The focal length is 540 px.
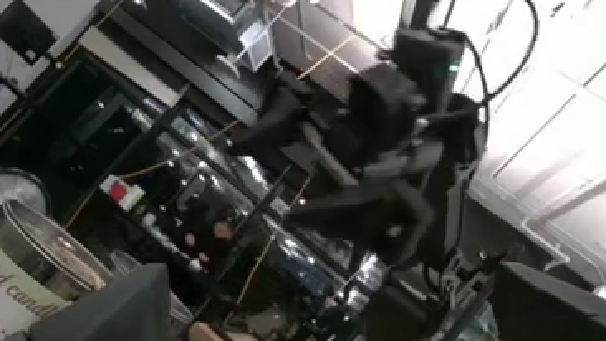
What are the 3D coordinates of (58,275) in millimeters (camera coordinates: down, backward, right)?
(47, -231, -108)

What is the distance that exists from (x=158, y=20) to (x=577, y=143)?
158.03 inches

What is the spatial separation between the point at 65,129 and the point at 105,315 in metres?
5.508

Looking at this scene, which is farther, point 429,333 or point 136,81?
point 136,81

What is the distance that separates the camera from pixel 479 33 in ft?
9.952

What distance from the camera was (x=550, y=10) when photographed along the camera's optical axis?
256.4cm

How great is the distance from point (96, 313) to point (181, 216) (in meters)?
4.695

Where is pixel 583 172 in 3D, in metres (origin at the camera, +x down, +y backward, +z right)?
(0.021, -3.611, 1.864)

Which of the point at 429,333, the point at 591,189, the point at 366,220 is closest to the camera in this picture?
the point at 366,220

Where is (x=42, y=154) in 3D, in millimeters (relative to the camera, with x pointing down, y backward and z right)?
(-146, -5006, -2477)

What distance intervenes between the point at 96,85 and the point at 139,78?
42.4 centimetres

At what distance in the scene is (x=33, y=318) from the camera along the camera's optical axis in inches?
8.66

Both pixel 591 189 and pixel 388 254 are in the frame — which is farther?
pixel 591 189

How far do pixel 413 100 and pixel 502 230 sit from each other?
4.471 metres

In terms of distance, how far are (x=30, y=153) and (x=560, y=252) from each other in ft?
15.760

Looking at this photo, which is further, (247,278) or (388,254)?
(247,278)

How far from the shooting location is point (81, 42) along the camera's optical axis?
17.682ft

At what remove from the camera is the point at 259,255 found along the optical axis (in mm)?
4555

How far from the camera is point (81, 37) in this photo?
213.18 inches

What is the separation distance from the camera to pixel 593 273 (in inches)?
165.84

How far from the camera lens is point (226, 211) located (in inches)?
183.73

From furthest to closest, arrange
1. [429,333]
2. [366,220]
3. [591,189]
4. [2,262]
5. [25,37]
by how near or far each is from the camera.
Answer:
[25,37] > [591,189] > [429,333] > [366,220] > [2,262]

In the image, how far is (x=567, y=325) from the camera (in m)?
0.083
